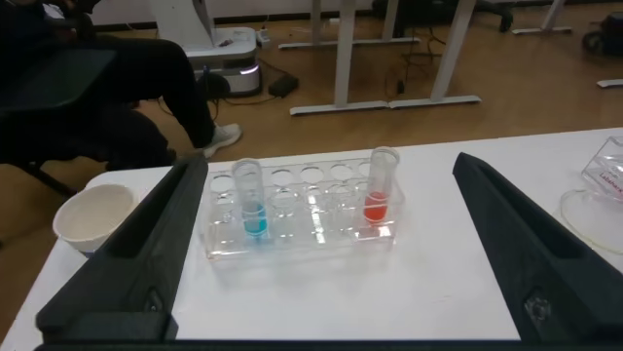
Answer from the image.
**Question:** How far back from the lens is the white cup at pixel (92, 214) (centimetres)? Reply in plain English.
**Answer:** The white cup at pixel (92, 214) sits 33.0 centimetres from the camera.

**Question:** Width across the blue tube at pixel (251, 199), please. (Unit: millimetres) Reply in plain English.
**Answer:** The breadth of the blue tube at pixel (251, 199) is about 28 millimetres.

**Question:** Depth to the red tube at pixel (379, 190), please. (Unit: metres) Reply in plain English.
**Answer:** In this image, the depth of the red tube at pixel (379, 190) is roughly 0.353 metres.

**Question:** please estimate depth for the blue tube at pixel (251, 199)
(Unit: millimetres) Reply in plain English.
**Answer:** From the lens, the blue tube at pixel (251, 199) is about 334 millimetres away.

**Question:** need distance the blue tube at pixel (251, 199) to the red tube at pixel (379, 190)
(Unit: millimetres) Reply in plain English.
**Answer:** The blue tube at pixel (251, 199) and the red tube at pixel (379, 190) sit about 141 millimetres from each other.

